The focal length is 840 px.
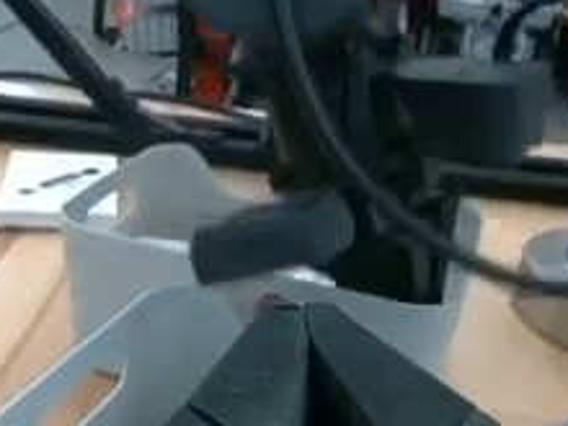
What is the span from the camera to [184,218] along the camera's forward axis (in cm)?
47.5

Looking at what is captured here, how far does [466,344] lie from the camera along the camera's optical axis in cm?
48.8

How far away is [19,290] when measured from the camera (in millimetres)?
481

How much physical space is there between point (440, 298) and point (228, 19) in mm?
152

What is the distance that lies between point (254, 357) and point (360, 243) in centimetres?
26.3

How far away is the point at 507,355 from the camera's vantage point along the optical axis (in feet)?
1.58

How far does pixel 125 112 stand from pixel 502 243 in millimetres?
326

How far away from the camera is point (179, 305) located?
34.1 centimetres

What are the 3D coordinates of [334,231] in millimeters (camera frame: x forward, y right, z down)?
(324, 18, 7)

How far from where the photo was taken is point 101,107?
2.338 feet

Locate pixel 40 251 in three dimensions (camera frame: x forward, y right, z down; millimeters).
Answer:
(528, -158, 25)

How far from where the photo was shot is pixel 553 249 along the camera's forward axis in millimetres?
545

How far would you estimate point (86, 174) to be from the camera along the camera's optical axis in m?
0.63

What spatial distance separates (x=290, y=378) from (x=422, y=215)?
0.27 metres

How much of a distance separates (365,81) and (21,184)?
352mm

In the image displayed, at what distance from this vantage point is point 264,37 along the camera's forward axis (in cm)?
30.6

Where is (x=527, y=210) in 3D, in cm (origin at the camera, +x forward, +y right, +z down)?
(69.2, 19.4, -0.3)

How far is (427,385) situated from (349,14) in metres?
0.25
